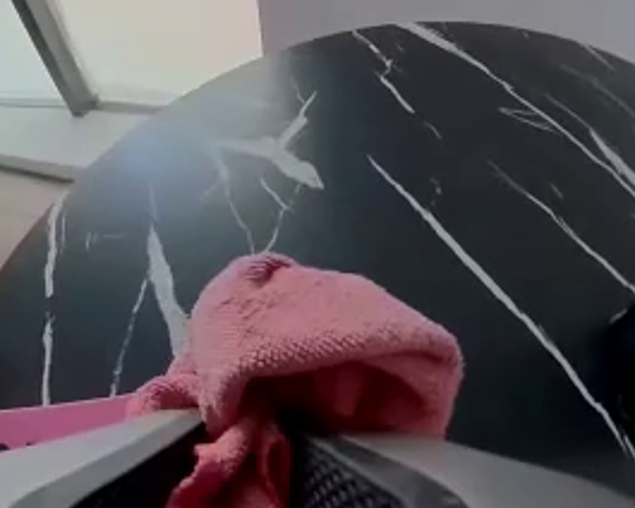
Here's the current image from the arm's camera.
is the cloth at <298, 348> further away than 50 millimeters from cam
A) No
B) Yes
B
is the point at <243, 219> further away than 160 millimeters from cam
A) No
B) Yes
B
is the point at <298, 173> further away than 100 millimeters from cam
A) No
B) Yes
B
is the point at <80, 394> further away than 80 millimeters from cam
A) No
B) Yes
B
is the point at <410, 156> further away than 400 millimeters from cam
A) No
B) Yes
A
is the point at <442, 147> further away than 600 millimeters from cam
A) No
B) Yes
A
